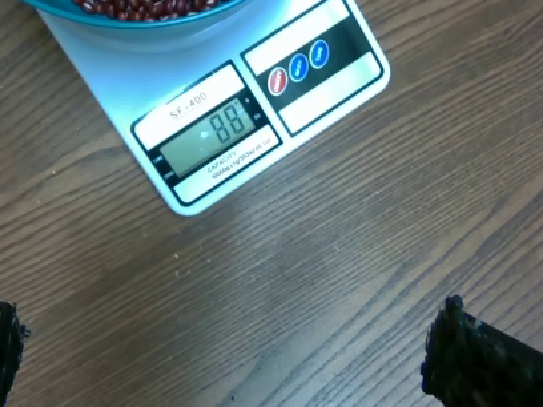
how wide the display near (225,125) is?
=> roughly 1.9 cm
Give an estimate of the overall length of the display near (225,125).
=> roughly 5.3 cm
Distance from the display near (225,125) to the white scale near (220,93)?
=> roughly 1.8 cm
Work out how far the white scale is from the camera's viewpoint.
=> roughly 24.2 cm
